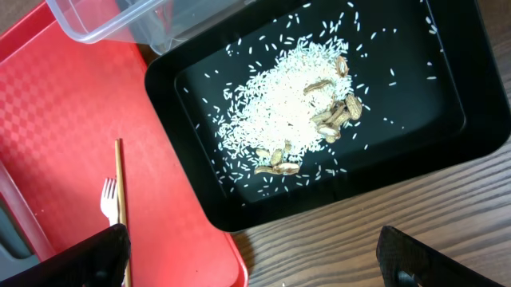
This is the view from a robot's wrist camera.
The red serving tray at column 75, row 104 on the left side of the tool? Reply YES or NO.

YES

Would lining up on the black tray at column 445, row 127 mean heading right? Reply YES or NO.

YES

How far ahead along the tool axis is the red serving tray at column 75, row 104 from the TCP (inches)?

Ignoring sideways offset, the red serving tray at column 75, row 104 is ahead of the fingertips along the tool axis by 9.3 inches.

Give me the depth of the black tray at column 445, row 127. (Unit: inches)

The black tray at column 445, row 127 sits 9.3 inches from the camera.

